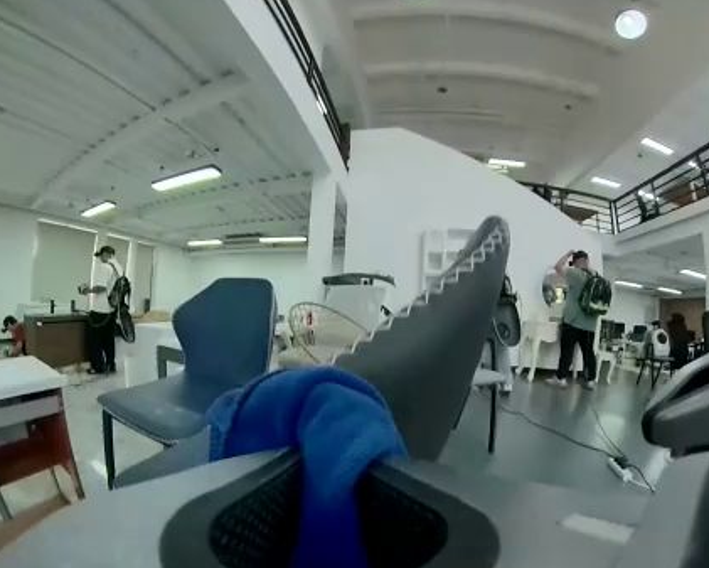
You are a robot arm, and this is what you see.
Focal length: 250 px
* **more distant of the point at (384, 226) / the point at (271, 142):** the point at (384, 226)
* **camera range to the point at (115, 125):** 6 ft
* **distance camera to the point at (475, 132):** 21 ft
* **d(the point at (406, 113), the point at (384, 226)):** 15 ft
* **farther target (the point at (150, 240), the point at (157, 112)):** the point at (150, 240)
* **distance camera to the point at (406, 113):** 20 ft
